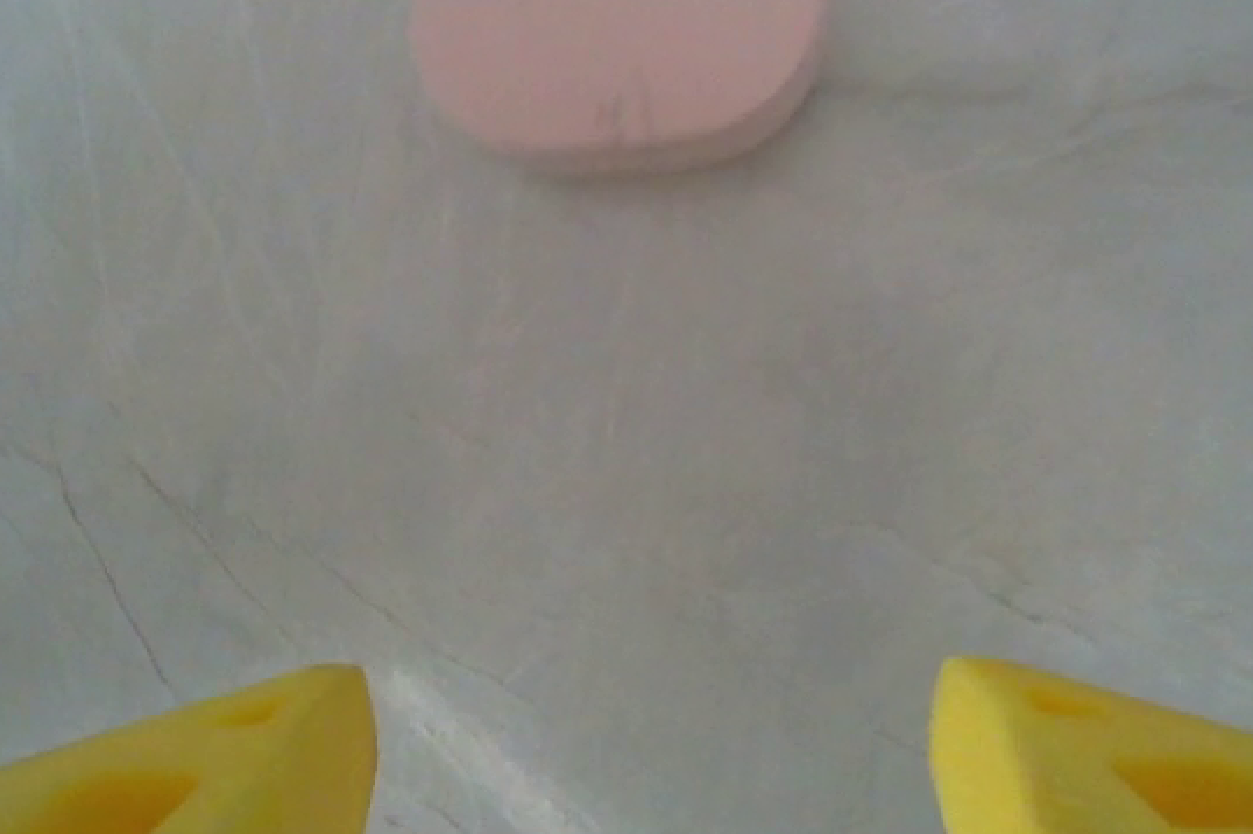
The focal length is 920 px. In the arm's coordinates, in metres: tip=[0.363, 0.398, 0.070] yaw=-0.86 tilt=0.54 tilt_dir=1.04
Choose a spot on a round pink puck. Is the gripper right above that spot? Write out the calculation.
Round pink puck: pixel (623, 12)
Spot straight below the gripper: (711, 600)
Gap right in the picture ≈ -0.012 m
Gap up in the picture ≈ 0.095 m
Picture right, in the arm's axes = (cos(yaw), sin(yaw)) = (cos(-0.86), sin(-0.86)) = (0.652, -0.758)
Picture up, in the arm's axes = (-sin(yaw), cos(yaw)) = (0.758, 0.652)
Move = gap right × picture right + gap up × picture up = -0.012 × (0.652, -0.758) + 0.095 × (0.758, 0.652) = (0.064, 0.071) m
Target = tip + move = (0.363, 0.398) + (0.064, 0.071) = (0.427, 0.469) m
Length of the move = √(0.064² + 0.071²) = 0.096 m
Lined up (within 0.02 m)? 0.096 ≥ 0.02, so no
